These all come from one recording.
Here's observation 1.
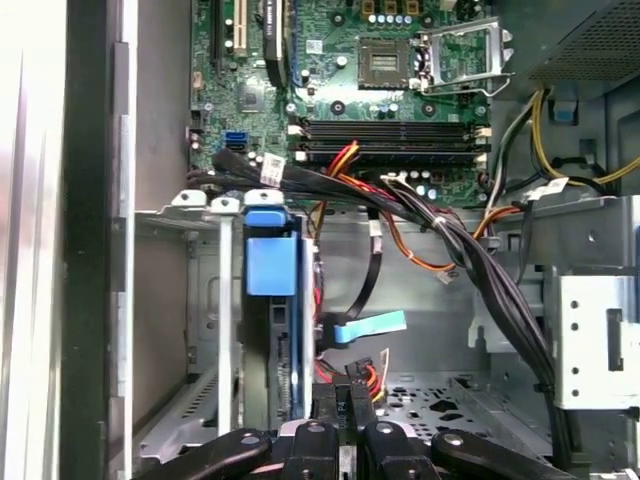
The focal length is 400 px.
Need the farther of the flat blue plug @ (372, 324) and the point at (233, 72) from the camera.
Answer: The point at (233, 72) is further away.
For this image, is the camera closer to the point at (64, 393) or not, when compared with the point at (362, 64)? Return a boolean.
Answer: True
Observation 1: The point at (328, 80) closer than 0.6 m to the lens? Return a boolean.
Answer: True
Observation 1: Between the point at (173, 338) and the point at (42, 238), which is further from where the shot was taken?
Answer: The point at (42, 238) is further.
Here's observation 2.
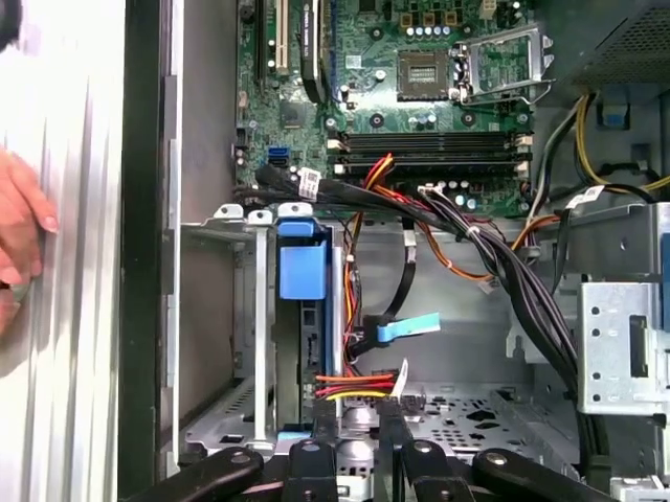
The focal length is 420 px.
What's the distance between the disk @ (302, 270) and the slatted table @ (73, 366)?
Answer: Around 0.301 m.
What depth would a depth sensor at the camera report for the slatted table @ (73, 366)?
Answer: It's about 0.381 m away.
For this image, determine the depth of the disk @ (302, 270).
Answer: It's about 0.206 m away.
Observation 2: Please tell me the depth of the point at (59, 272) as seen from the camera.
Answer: That's 0.385 m.
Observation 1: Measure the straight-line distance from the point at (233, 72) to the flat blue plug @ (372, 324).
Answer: Estimated: 0.250 m.
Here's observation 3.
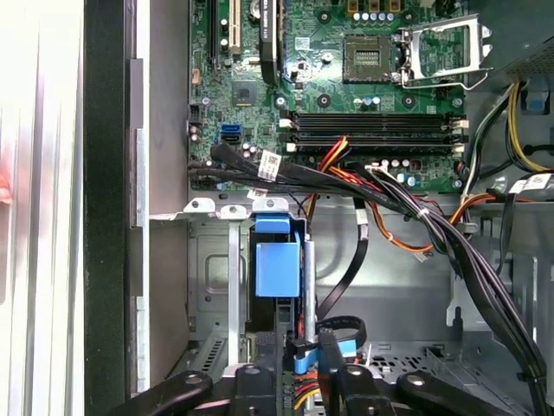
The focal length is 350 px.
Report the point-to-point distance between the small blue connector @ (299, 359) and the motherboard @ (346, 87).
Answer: Roughly 0.236 m.
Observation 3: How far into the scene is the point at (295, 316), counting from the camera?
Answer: About 0.173 m.
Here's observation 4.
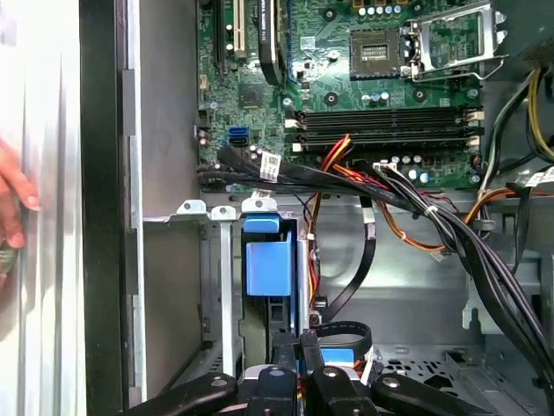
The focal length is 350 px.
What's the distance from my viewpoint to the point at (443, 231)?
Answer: Depth: 0.229 m.
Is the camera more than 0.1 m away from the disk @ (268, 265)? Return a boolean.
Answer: True
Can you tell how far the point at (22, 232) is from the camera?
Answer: Roughly 0.348 m.
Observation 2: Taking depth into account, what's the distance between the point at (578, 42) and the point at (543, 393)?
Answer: Around 0.252 m, point to point.
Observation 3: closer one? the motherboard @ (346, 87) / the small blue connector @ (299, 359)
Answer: The small blue connector is nearer the lens.
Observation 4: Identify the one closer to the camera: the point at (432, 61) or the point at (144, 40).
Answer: The point at (144, 40), by the look of it.
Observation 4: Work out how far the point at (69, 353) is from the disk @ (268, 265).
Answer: I get 0.299 m.
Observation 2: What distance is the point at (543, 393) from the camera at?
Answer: Estimated at 0.316 m.
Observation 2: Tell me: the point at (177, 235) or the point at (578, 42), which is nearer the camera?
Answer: It looks like the point at (177, 235) is nearer.
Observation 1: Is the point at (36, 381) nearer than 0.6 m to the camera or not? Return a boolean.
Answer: True
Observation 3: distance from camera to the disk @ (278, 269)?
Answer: About 0.165 m from the camera.
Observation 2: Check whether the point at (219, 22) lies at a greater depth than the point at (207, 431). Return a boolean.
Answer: True
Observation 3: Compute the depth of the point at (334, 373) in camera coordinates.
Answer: Close to 0.110 m.
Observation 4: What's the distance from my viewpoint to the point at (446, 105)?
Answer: That's 0.295 m.
